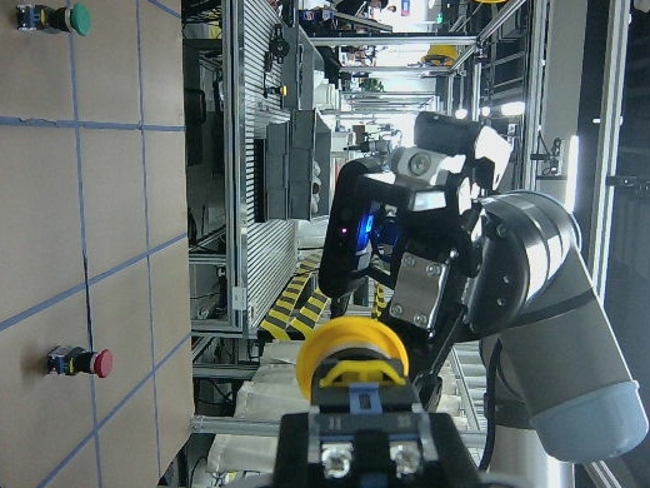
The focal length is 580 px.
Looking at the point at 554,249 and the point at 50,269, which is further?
the point at 50,269

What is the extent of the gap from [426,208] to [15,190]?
2.083 ft

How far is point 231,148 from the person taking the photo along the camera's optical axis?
1880mm

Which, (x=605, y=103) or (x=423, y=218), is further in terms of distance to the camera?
(x=605, y=103)

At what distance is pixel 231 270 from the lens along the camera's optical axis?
6.434ft

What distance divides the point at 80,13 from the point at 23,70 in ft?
0.334

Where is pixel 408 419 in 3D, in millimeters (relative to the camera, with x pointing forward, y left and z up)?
(142, -20, -43)

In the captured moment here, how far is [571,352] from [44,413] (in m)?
0.694

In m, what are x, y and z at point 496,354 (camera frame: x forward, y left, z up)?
(0.431, -0.127, -0.082)

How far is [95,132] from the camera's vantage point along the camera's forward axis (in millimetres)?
898

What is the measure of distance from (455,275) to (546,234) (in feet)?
0.396

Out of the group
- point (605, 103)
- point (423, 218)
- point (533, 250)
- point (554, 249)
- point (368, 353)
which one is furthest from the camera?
point (605, 103)

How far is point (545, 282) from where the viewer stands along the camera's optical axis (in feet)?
1.207

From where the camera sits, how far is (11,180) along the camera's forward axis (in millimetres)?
698

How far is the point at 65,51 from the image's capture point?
80.5 centimetres

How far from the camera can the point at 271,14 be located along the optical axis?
2.254 metres

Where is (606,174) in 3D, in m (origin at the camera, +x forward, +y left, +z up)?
(1.551, -0.752, 0.185)

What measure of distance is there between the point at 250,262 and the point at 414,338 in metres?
1.817

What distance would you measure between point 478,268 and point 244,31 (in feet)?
5.818

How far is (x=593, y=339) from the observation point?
39.3 centimetres

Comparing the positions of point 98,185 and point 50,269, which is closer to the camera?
point 50,269

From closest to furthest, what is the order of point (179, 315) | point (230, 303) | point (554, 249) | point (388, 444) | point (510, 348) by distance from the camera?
point (388, 444) → point (554, 249) → point (510, 348) → point (179, 315) → point (230, 303)

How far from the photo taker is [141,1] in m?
1.053
